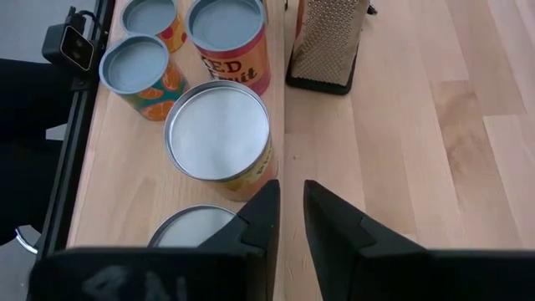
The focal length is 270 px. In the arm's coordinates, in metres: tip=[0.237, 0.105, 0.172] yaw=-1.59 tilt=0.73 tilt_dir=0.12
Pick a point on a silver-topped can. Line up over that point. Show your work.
Silver-topped can: at (219, 133)
Spot straight below the gripper: (298, 229)
Gap right in the picture ≈ -0.047 m
Gap up in the picture ≈ 0.049 m
Picture right, in the arm's axes = (cos(yaw), sin(yaw)) = (cos(-1.59), sin(-1.59)) = (-0.019, -1.000)
Picture up, in the arm's axes = (-sin(yaw), cos(yaw)) = (1.000, -0.019)
Move = gap right × picture right + gap up × picture up = -0.047 × (-0.019, -1.000) + 0.049 × (1.000, -0.019) = (0.050, 0.046) m
Target = tip + move = (0.237, 0.105) + (0.050, 0.046) = (0.287, 0.151) m
Length of the move = √(0.050² + 0.046²) = 0.068 m
Lined up before moving (within 0.02 m)? 0.068 ≥ 0.02, so no
